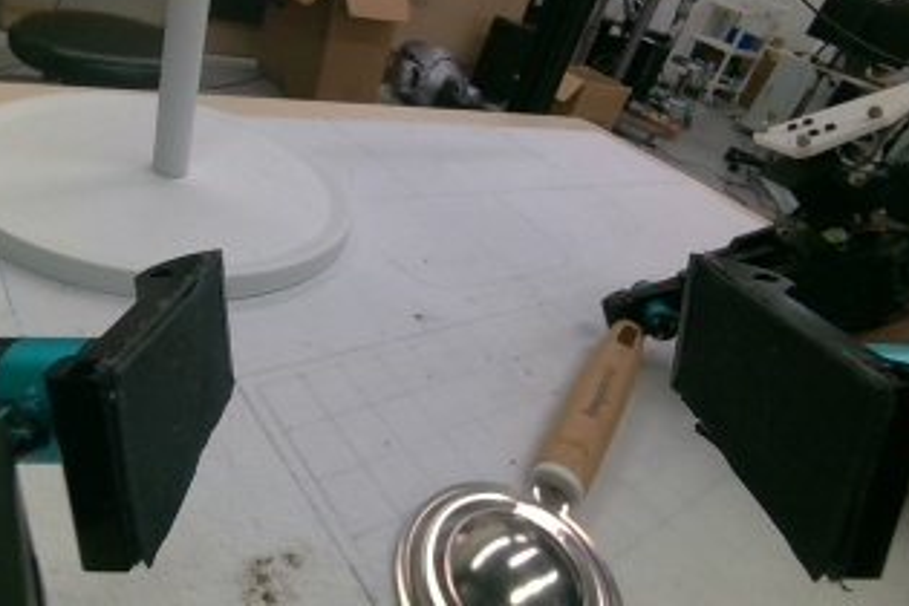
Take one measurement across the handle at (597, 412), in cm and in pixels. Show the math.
Real size: about 2.1 cm
Edges: (569, 398), (616, 421)
Size in pixels = sqrt((616 - 569)^2 + (421 - 398)^2) = 52 px
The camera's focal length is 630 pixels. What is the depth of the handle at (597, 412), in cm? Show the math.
Distance = focal length * real size / size in pixels = 630 * 2.1 / 52 = 25.4 cm
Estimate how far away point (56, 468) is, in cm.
19.0
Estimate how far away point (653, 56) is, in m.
3.63
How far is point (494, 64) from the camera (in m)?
3.30
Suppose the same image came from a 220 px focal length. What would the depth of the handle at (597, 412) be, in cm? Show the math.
Distance = focal length * real size / size in pixels = 220 * 2.1 / 52 = 8.9 cm
